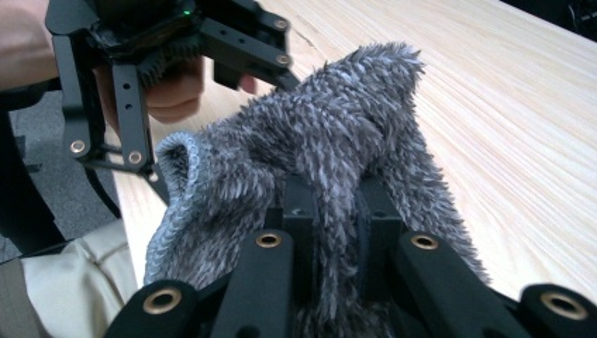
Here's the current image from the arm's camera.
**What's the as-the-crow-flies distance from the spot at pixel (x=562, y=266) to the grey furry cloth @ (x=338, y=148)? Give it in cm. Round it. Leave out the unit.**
23

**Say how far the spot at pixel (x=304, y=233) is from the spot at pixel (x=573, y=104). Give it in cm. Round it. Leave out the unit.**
39

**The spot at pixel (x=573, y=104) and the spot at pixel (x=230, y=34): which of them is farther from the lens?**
spot at pixel (x=573, y=104)

